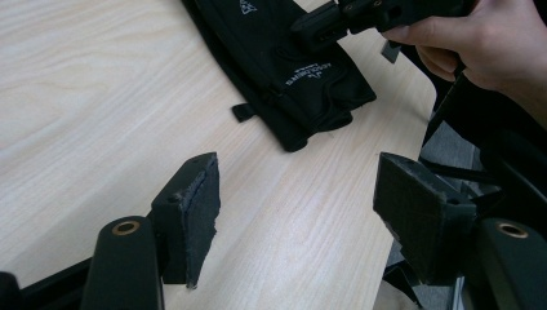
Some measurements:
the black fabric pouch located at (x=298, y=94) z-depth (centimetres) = 22.3
